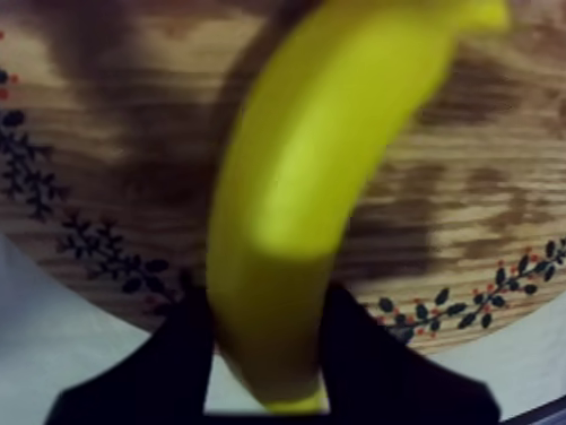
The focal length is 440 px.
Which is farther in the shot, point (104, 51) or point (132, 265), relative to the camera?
point (132, 265)

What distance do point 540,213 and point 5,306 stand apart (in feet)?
0.735

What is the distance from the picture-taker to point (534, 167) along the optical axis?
0.471ft

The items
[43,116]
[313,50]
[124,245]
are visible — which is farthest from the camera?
[124,245]

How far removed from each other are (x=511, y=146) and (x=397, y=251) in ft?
0.187

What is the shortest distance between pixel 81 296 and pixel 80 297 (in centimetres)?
1.8

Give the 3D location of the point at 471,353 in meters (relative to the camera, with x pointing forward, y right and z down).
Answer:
(0.200, 0.097, 0.071)

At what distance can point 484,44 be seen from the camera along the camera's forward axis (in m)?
0.124

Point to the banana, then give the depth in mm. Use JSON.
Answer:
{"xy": [321, 192], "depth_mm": 99}

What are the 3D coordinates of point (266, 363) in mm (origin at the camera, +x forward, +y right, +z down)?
(121, -5, 44)

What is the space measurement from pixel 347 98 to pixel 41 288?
5.43 inches

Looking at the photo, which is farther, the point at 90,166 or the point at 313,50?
the point at 90,166

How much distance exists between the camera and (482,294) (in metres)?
0.165

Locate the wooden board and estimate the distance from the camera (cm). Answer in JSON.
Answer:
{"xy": [84, 136], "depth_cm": 12.0}

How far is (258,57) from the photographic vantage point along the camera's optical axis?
0.390ft

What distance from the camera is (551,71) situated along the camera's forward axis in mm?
128

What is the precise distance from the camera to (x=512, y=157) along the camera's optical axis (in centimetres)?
14.2

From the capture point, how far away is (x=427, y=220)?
150mm

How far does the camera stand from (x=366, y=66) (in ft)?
0.299
